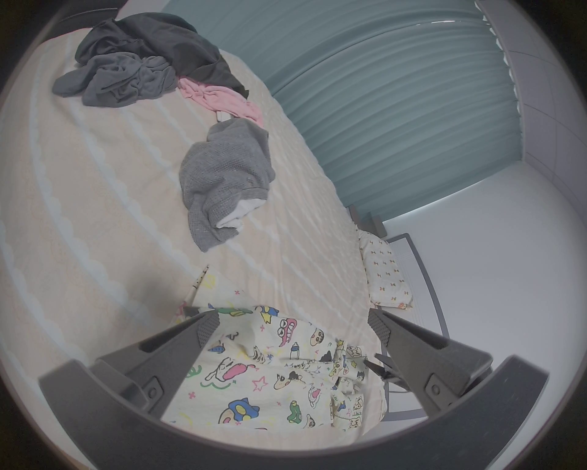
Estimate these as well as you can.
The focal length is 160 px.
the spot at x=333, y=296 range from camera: 47.5 cm.
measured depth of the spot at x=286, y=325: 22.4 cm.
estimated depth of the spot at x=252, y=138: 27.2 cm.
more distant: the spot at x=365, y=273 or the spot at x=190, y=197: The spot at x=365, y=273.
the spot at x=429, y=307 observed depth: 82.8 cm.
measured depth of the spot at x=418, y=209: 147.3 cm.
